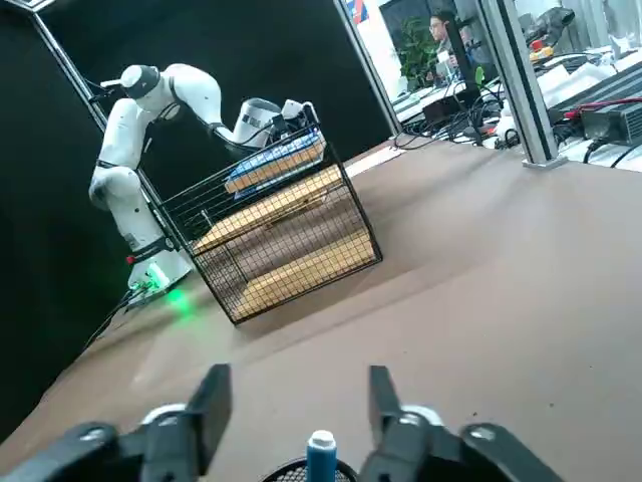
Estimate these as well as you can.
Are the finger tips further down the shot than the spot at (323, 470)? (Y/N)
N
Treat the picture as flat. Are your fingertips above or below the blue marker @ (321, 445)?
above
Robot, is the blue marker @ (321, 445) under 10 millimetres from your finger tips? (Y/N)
N
